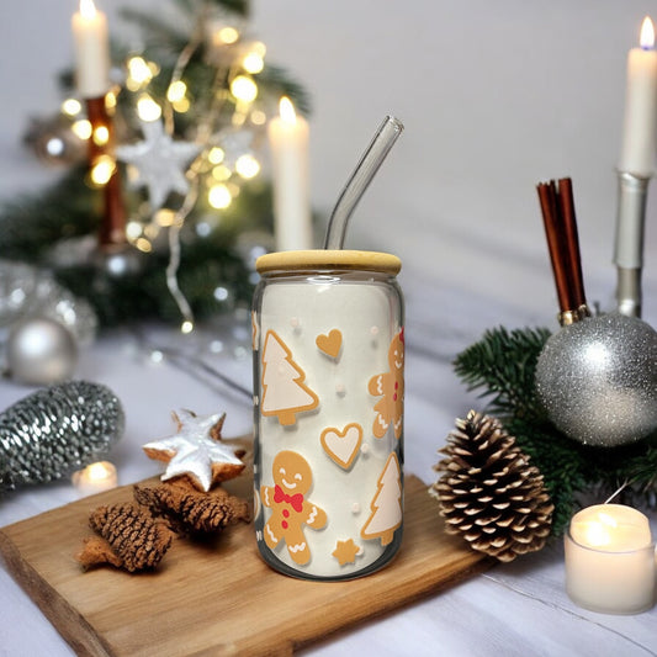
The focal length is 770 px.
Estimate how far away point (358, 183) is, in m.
0.523
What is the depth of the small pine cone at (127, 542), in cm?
52.8
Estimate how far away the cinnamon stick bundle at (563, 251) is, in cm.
62.4
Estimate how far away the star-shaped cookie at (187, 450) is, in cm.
62.4
